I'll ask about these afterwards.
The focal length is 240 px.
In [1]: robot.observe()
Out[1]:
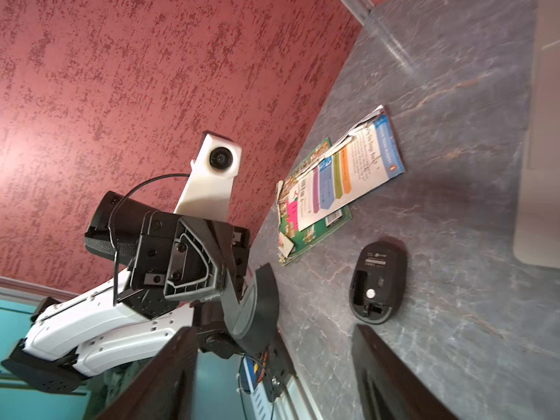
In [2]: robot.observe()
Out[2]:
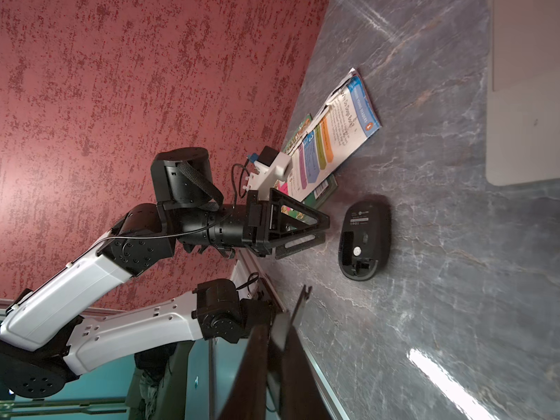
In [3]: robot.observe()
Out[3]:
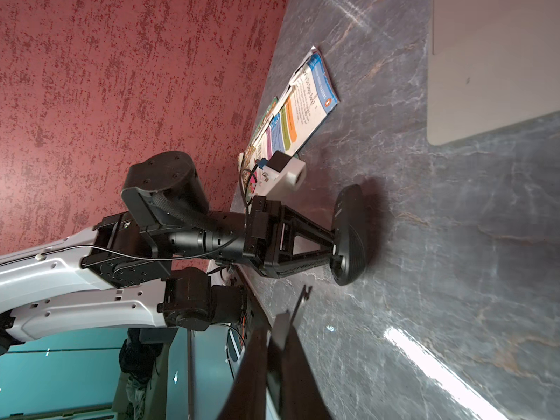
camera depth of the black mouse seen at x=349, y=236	228 mm
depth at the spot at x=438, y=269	193 mm
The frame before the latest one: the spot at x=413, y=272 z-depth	254 mm
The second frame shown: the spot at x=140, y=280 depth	666 mm
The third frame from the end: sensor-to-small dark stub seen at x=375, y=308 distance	286 mm
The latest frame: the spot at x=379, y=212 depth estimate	248 mm
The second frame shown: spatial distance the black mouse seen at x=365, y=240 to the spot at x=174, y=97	556 mm
